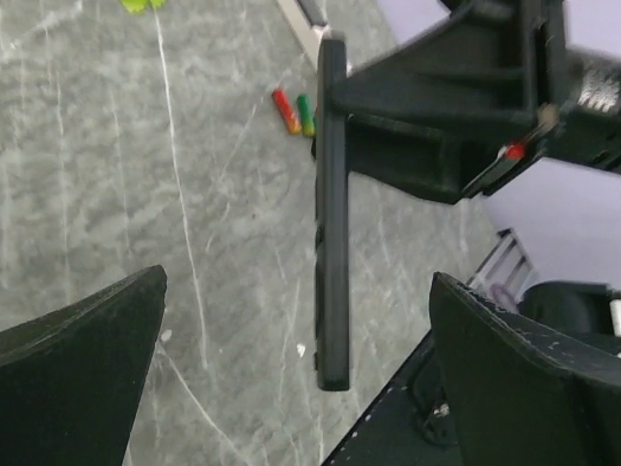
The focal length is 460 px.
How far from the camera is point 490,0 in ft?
0.658

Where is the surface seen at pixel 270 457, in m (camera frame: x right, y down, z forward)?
(-0.026, 0.144, 0.299)

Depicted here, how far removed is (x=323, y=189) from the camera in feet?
0.601

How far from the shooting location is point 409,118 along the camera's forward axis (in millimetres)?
187

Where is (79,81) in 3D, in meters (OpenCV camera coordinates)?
(-0.148, -0.097, 0.294)

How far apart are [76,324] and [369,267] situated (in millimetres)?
353

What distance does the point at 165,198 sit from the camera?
30.9 cm

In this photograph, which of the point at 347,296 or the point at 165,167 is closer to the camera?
the point at 347,296

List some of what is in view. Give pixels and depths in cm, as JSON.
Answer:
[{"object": "remote control", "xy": [334, 225], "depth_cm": 17.9}]

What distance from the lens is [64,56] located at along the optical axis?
0.293 metres

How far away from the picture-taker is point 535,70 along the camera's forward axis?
200mm

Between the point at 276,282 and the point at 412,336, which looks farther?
the point at 412,336

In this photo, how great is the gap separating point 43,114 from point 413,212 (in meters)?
0.376

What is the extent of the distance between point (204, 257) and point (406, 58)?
188 mm

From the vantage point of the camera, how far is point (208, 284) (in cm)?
31.0

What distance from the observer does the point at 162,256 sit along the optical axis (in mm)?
294

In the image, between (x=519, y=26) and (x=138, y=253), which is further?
(x=138, y=253)

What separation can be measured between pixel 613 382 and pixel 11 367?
0.305ft
